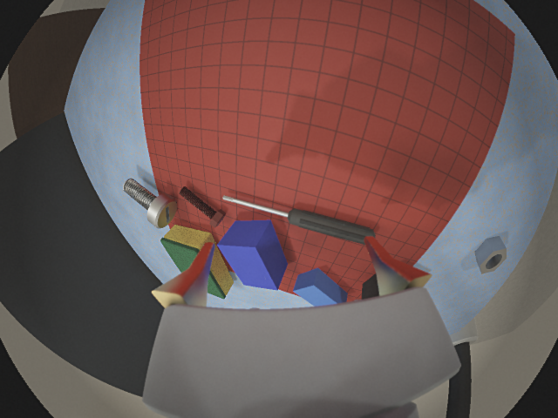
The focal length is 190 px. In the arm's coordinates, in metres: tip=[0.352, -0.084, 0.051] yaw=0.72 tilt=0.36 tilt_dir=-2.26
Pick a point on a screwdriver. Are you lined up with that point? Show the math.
Screwdriver: pixel (316, 222)
Spot straight below the gripper: (307, 201)
Gap right in the image ~ 0.010 m
Gap up in the image ~ -0.009 m
Image right, in the arm's axes = (cos(yaw), sin(yaw)) = (cos(0.72), sin(0.72)) = (0.752, 0.659)
Image up, in the arm's axes = (-sin(yaw), cos(yaw)) = (-0.659, 0.752)
Move = gap right * image right + gap up * image up = 0.010 * (0.752, 0.659) + (-0.009) * (-0.659, 0.752) = (0.013, 0.000) m
Target = tip + move = (0.352, -0.084) + (0.013, 0.000) = (0.365, -0.084) m
Length of the move = sqrt(0.013**2 + 0.000**2) = 0.013 m
Lined up (within 0.02 m)? 0.013 < 0.02, so yes
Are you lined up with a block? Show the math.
Block: pixel (255, 253)
Spot straight below the gripper: (307, 201)
Gap right in the image ~ -0.031 m
Gap up in the image ~ -0.034 m
Image right, in the arm's axes = (cos(yaw), sin(yaw)) = (cos(0.72), sin(0.72)) = (0.752, 0.659)
Image up, in the arm's axes = (-sin(yaw), cos(yaw)) = (-0.659, 0.752)
Move = gap right * image right + gap up * image up = -0.031 * (0.752, 0.659) + (-0.034) * (-0.659, 0.752) = (-0.001, -0.046) m
Target = tip + move = (0.352, -0.084) + (-0.001, -0.046) = (0.351, -0.130) m
Length of the move = sqrt((-0.001)**2 + (-0.046)**2) = 0.046 m
Lined up (within 0.02 m)? 0.046 >= 0.02, so no
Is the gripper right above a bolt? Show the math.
Bolt: pixel (203, 206)
Spot straight below the gripper: (307, 201)
Gap right in the image ~ -0.094 m
Gap up in the image ~ -0.019 m
Image right, in the arm's axes = (cos(yaw), sin(yaw)) = (cos(0.72), sin(0.72)) = (0.752, 0.659)
Image up, in the arm's axes = (-sin(yaw), cos(yaw)) = (-0.659, 0.752)
Move = gap right * image right + gap up * image up = -0.094 * (0.752, 0.659) + (-0.019) * (-0.659, 0.752) = (-0.058, -0.076) m
Target = tip + move = (0.352, -0.084) + (-0.058, -0.076) = (0.294, -0.160) m
Length of the move = sqrt((-0.058)**2 + (-0.076)**2) = 0.096 m
Lined up (within 0.02 m)? 0.096 >= 0.02, so no
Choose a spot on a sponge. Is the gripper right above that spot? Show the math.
Sponge: pixel (187, 250)
Spot straight below the gripper: (307, 201)
Gap right in the image ~ -0.115 m
Gap up in the image ~ -0.066 m
Image right, in the arm's axes = (cos(yaw), sin(yaw)) = (cos(0.72), sin(0.72)) = (0.752, 0.659)
Image up, in the arm's axes = (-sin(yaw), cos(yaw)) = (-0.659, 0.752)
Move = gap right * image right + gap up * image up = -0.115 * (0.752, 0.659) + (-0.066) * (-0.659, 0.752) = (-0.043, -0.125) m
Target = tip + move = (0.352, -0.084) + (-0.043, -0.125) = (0.309, -0.209) m
Length of the move = sqrt((-0.043)**2 + (-0.125)**2) = 0.132 m
Lined up (within 0.02 m)? 0.132 >= 0.02, so no
